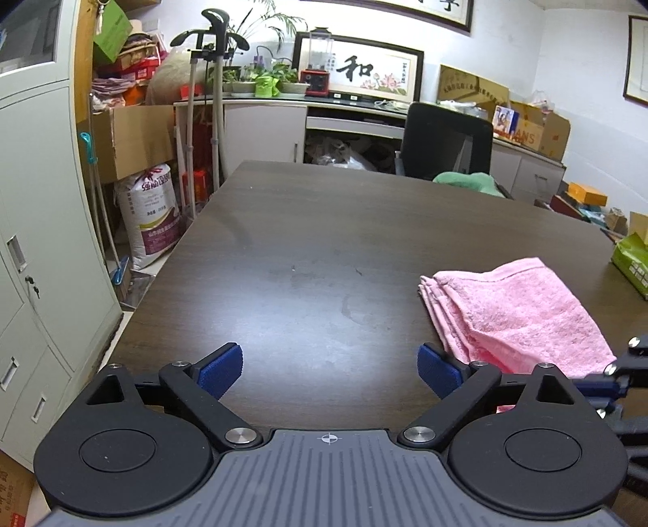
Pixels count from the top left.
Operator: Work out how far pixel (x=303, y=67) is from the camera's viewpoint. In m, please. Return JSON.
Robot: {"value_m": 1.670}
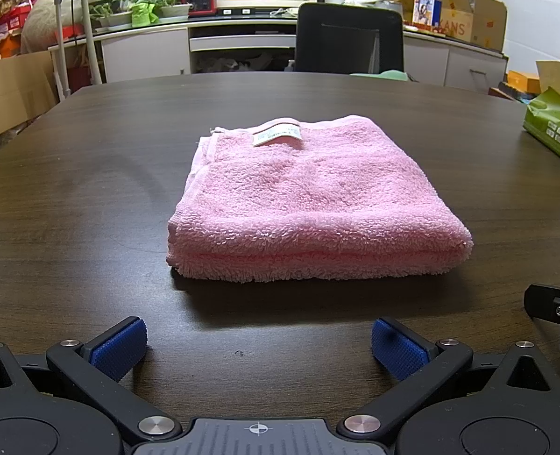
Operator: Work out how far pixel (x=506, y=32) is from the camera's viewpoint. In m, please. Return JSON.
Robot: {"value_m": 1.457}
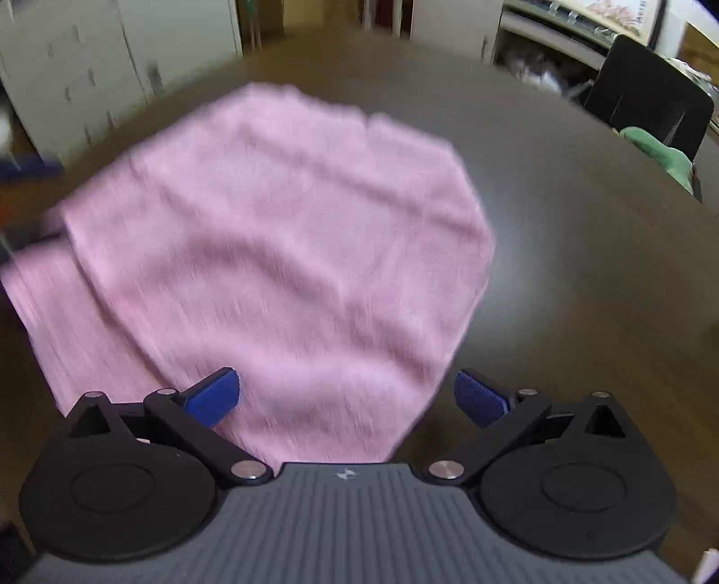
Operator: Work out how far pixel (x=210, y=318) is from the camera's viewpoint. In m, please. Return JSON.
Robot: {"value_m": 0.200}
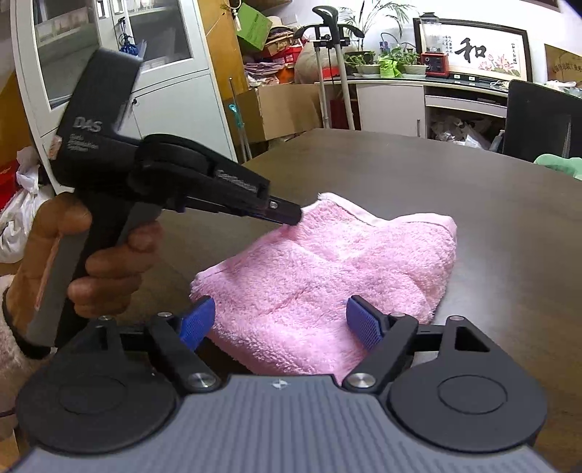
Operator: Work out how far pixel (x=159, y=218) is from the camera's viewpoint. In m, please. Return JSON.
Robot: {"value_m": 0.418}
